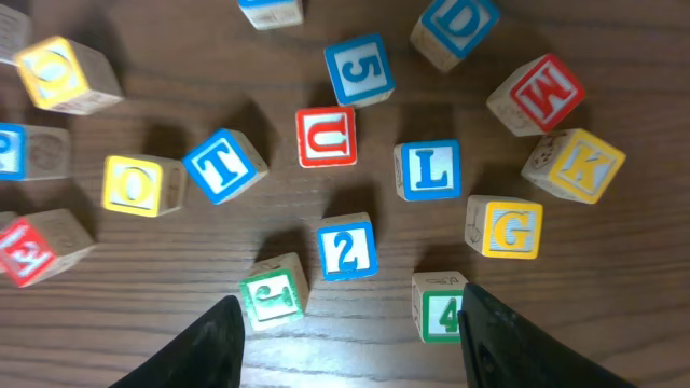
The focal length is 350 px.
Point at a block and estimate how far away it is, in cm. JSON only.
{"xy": [360, 71], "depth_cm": 17.9}
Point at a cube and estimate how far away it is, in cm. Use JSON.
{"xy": [66, 70], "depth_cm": 18.1}
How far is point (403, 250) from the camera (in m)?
0.220
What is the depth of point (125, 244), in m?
0.222
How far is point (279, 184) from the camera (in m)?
0.217
